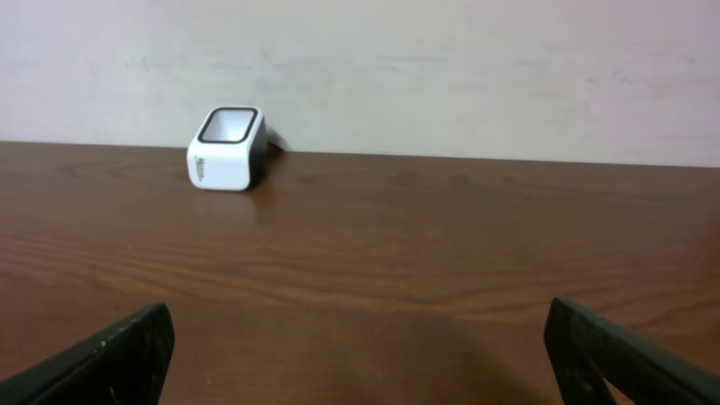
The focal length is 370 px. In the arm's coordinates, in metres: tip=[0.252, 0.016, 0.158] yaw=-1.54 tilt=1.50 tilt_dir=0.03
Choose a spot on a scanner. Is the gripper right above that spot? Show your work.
Scanner: at (228, 150)
Where the gripper would land: below the picture
Error right in the picture: about -0.172 m
Error up in the picture: about 0.380 m
Picture right, in the arm's axes = (cos(yaw), sin(yaw)) = (cos(-1.54), sin(-1.54)) = (0.031, -1.000)
Picture up, in the arm's axes = (-sin(yaw), cos(yaw)) = (1.000, 0.031)
Move = error right * picture right + error up * picture up = -0.172 * (0.031, -1.000) + 0.380 * (1.000, 0.031) = (0.375, 0.184) m
Target = tip + move = (0.252, 0.016) + (0.375, 0.184) = (0.627, 0.200) m
Length of the move = sqrt(0.375^2 + 0.184^2) = 0.418 m
Lined up (within 0.02 m)? 0.418 >= 0.02, so no
